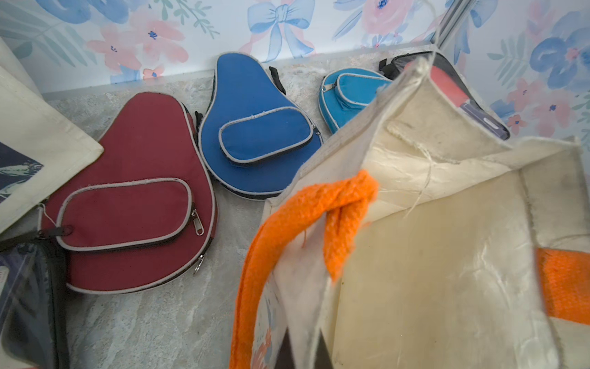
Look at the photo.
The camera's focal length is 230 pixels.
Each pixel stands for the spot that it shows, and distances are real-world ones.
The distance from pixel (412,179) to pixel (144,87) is 47 cm.
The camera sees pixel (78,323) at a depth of 27 cm.
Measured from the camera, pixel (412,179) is 18 cm away.
